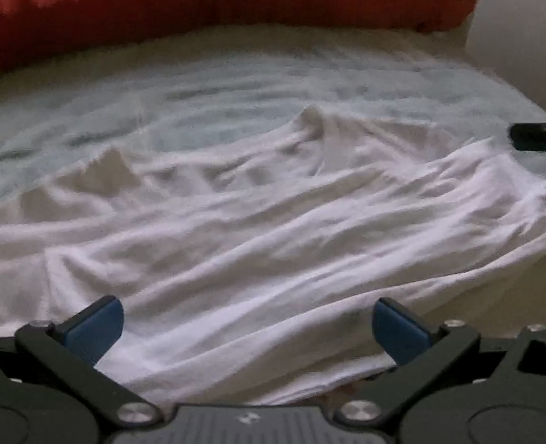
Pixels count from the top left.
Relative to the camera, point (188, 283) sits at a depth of 0.170 metres.
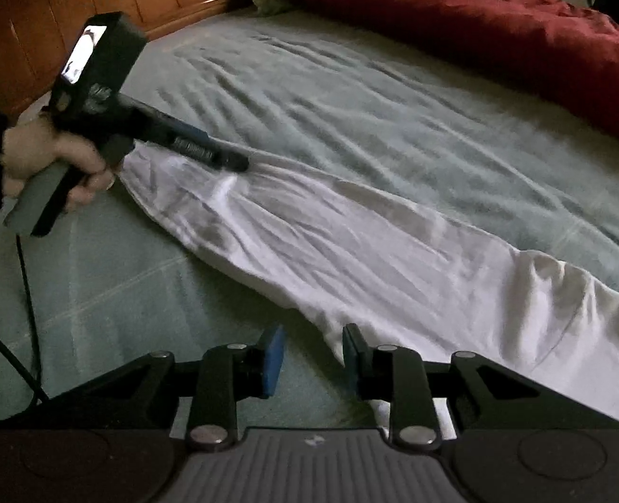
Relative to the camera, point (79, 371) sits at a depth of 0.197 metres.
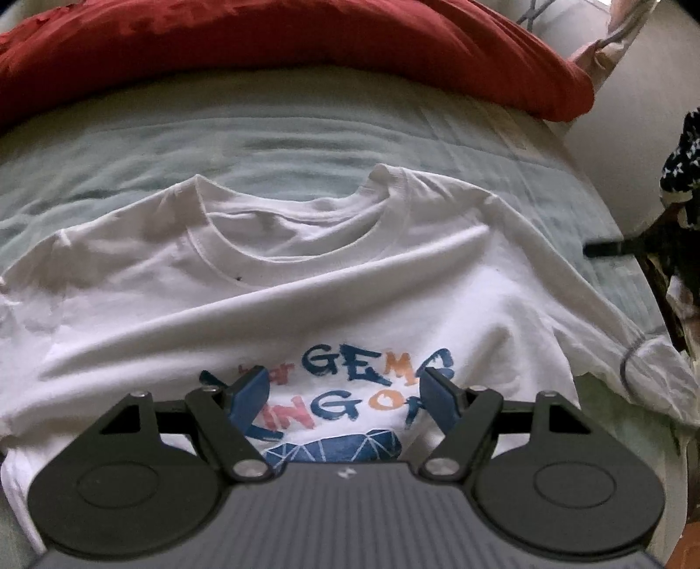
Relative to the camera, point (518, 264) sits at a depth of 0.247 metres.
